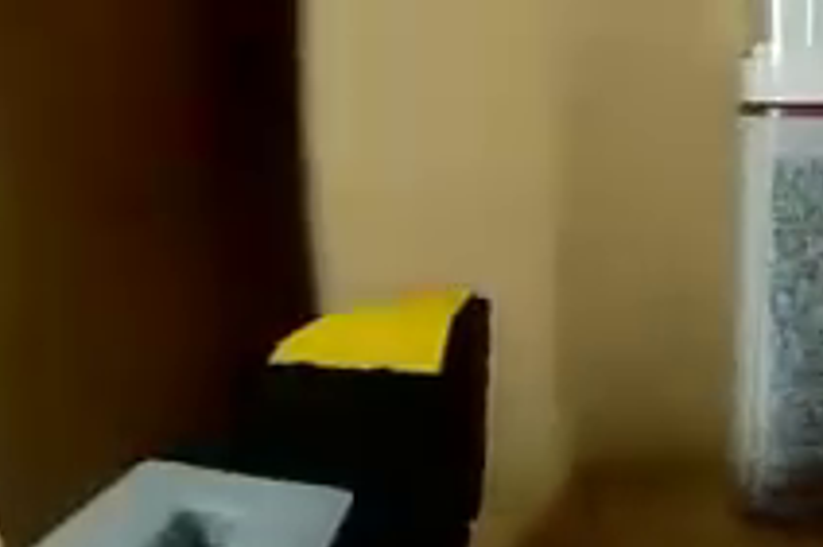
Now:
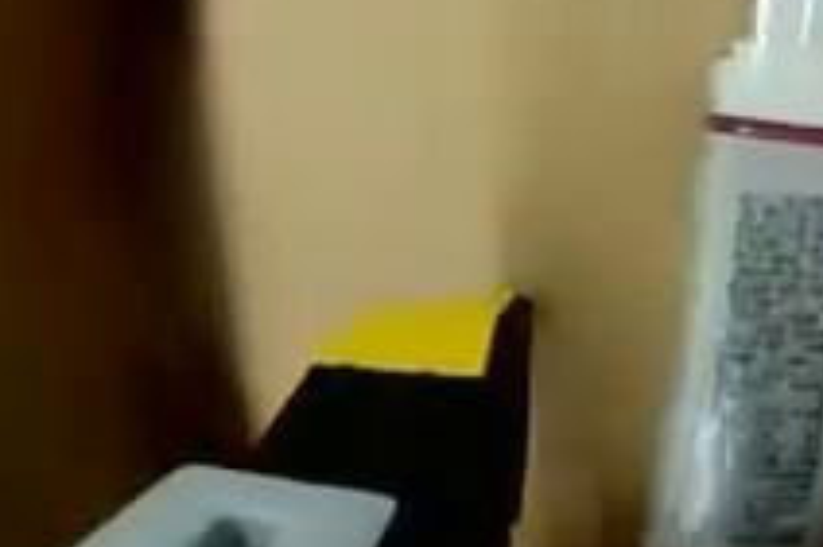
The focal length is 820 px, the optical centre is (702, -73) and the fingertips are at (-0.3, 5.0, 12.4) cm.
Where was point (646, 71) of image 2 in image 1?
[682, 68]
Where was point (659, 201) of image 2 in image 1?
[696, 173]
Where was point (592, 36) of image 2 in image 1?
[632, 41]
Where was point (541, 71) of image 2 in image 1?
[588, 72]
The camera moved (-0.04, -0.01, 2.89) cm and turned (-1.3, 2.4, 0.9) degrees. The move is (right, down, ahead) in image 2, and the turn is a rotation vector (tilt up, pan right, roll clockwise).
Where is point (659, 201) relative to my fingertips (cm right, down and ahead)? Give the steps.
Same point in image 1: (696, 173)
Lens distortion: small
Corrected for the turn = (696, 173) rotated by (1.3, -2.4, -0.9) degrees = (665, 153)
Parallax in y = 153 - 201 = -48 px
Pixels from centre = 153 - (-73) = 226 px
Depth = (focal length × move down - pixels from centre × move ahead) / parallax = (820 × (-0.01) - 226 × 2.89) / (-48) = (-8.2 - 653.14) / (-48) = -661.34 / (-48) = 13.8 cm
Right of the camera ≈ -0.7 cm
Down from the camera ≈ 4.8 cm
From the fingertips = (right, down, depth) - fingertips = (-0.7, 4.8, 13.8) - (-0.3, 5.0, 12.4) = (-0.4, -0.2, 1.4) cm
Between the fingers? maybe
